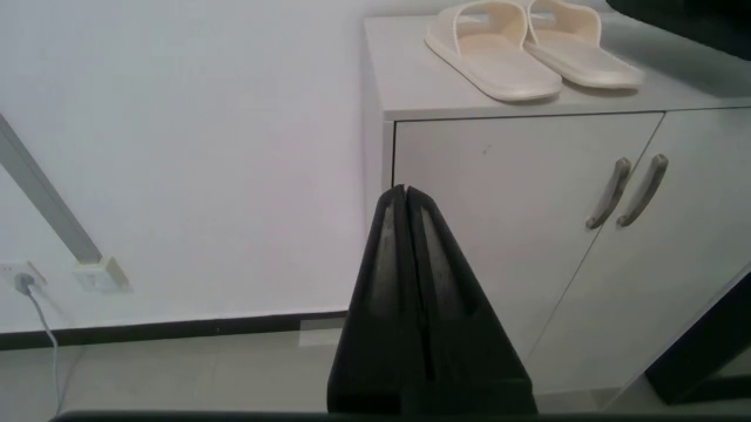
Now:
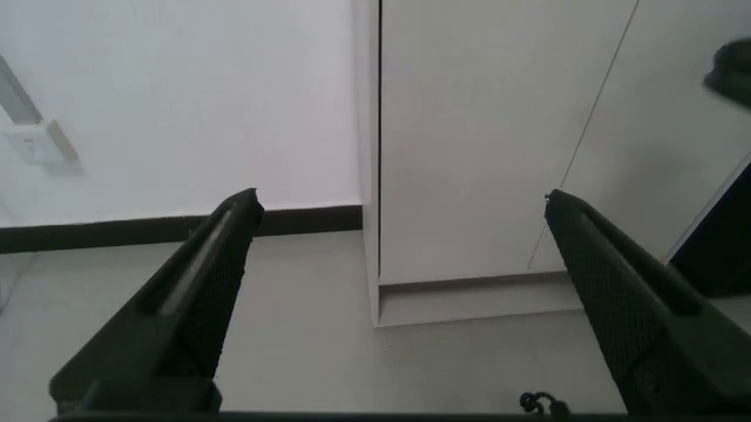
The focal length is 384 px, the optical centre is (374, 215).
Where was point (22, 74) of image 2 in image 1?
[91, 230]
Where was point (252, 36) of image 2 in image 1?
[283, 208]
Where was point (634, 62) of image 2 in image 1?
[576, 306]
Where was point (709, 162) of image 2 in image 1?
[637, 346]
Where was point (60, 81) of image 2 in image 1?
[120, 234]
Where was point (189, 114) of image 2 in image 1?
[225, 254]
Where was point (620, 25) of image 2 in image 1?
[565, 291]
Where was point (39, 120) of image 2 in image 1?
[100, 259]
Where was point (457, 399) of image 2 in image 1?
out of view
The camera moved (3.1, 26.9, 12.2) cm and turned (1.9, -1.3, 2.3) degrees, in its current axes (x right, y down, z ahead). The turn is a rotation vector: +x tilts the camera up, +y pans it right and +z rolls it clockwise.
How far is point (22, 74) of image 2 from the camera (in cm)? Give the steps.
Same point in image 1: (91, 230)
Lens distortion: small
With the camera's turn undone = (91, 230) rotated by (-1.9, 1.3, -2.3) degrees = (105, 253)
Shift in y = 253 - 74 = 179 px
Pixels from centre = 253 - 215 = 38 px
Depth = (focal length * move down - pixels from centre * move ahead) / shift = (384 * 26.9 - 38 * 12.2) / 179 = (10329.6 - 463.6) / 179 = 9866 / 179 = 55.1 cm
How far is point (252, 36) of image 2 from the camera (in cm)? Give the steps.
Same point in image 1: (283, 208)
Lens distortion: small
With the camera's turn undone = (283, 208) rotated by (-1.9, 1.3, -2.3) degrees = (292, 224)
Shift in y = 224 - 36 = 188 px
Pixels from centre = 224 - 215 = 9 px
Depth = (focal length * move down - pixels from centre * move ahead) / shift = (384 * 26.9 - 9 * 12.2) / 188 = (10329.6 - 109.8) / 188 = 10219.8 / 188 = 54.4 cm
